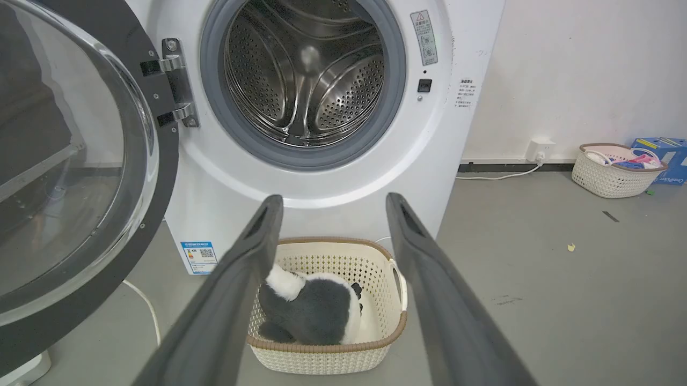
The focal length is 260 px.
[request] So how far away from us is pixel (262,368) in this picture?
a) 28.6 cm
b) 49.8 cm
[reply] b
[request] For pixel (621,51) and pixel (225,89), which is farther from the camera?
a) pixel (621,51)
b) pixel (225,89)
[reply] a
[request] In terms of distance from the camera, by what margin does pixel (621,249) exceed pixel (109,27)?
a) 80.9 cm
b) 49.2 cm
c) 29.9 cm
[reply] b
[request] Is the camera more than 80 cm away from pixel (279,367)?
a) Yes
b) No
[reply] b
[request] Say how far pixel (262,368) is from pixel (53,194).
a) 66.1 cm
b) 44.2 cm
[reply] b
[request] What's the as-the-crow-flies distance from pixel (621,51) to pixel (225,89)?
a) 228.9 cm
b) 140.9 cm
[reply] b
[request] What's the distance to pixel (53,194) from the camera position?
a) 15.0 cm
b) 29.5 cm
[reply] b
